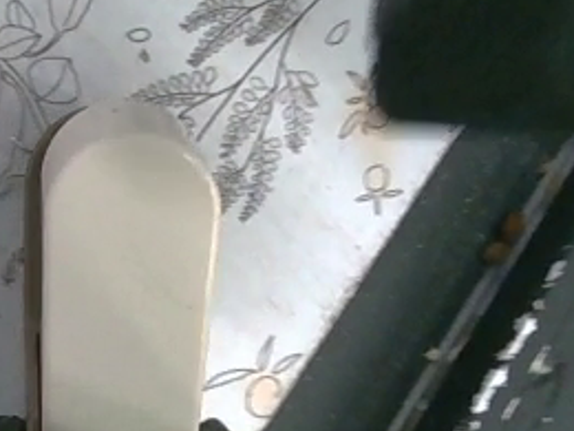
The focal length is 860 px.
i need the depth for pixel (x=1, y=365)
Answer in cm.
I'd estimate 14.3 cm.
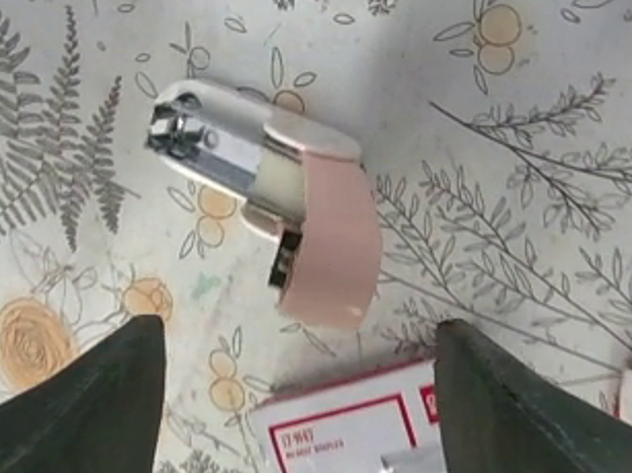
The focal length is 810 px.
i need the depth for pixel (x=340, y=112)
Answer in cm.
I'd estimate 21.6 cm.
